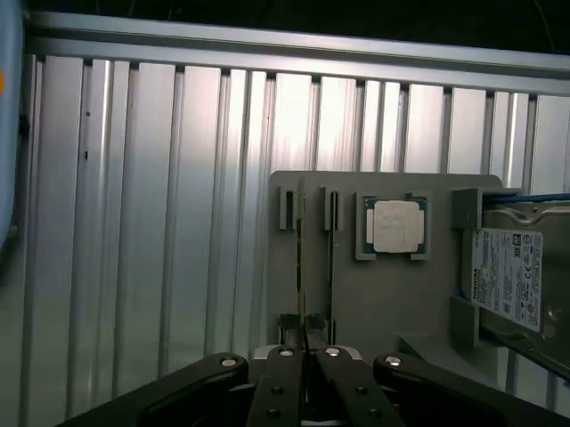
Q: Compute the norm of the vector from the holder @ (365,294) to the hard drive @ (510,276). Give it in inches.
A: 4.3 in
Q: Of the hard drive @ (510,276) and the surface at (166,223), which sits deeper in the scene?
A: the surface at (166,223)
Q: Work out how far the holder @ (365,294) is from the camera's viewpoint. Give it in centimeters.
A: 30.3 cm
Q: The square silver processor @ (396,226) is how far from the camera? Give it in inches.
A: 11.5 in
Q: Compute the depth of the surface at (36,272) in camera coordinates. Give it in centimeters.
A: 30.0 cm
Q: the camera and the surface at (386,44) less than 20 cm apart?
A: no
